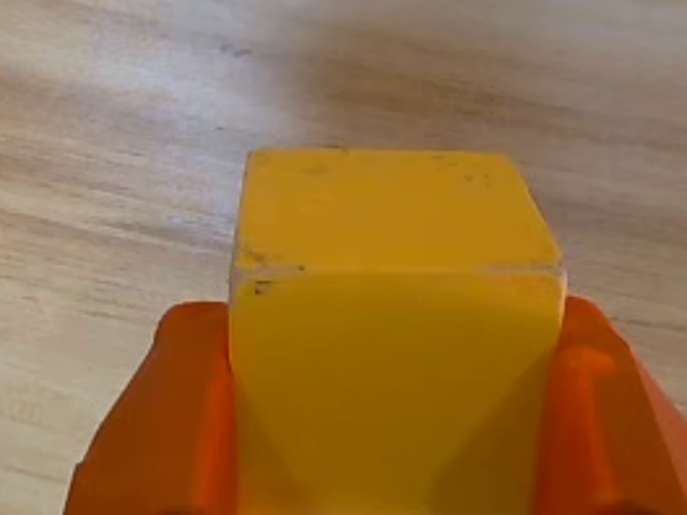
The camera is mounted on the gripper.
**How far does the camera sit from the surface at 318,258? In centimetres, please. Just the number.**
12.1

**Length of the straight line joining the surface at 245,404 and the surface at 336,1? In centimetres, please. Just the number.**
9.5

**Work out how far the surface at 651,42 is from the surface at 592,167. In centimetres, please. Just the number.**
2.7

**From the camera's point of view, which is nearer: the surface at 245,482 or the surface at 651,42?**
surface at 245,482

